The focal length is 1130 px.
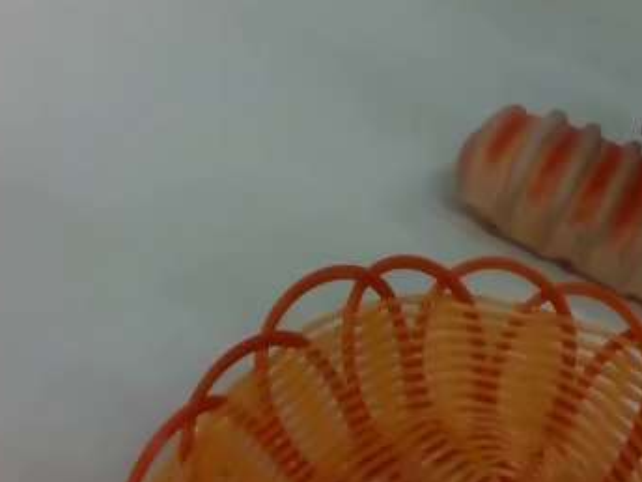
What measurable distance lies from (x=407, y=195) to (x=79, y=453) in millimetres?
178

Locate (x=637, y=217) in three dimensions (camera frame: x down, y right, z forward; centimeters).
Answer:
(-0.7, 10.5, 38.4)

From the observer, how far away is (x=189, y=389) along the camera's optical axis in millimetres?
314

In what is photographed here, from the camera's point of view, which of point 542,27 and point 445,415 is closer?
point 445,415

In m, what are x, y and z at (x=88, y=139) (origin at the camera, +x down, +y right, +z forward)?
(-0.036, -0.082, 0.401)

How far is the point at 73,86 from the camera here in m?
0.426

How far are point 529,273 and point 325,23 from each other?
0.233 meters

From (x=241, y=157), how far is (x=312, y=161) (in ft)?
0.089

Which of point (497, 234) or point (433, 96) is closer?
point (497, 234)

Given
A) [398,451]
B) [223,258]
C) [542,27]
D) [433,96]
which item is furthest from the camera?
[542,27]

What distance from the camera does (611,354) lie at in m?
0.314

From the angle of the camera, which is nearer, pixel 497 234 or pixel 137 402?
pixel 137 402

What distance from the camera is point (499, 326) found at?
313 millimetres

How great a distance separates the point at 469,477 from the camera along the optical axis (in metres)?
0.296

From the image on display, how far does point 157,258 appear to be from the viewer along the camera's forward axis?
356mm

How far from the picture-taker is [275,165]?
0.416m

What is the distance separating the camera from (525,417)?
1.029 ft

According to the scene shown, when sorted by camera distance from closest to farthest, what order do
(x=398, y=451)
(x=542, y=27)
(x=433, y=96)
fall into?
(x=398, y=451) < (x=433, y=96) < (x=542, y=27)

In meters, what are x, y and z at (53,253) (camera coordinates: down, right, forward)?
(0.004, -0.082, 0.347)

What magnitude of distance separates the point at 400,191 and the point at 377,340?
0.434 ft

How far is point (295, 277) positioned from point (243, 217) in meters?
0.033

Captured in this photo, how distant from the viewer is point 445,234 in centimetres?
40.5

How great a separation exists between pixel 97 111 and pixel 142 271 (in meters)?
0.092
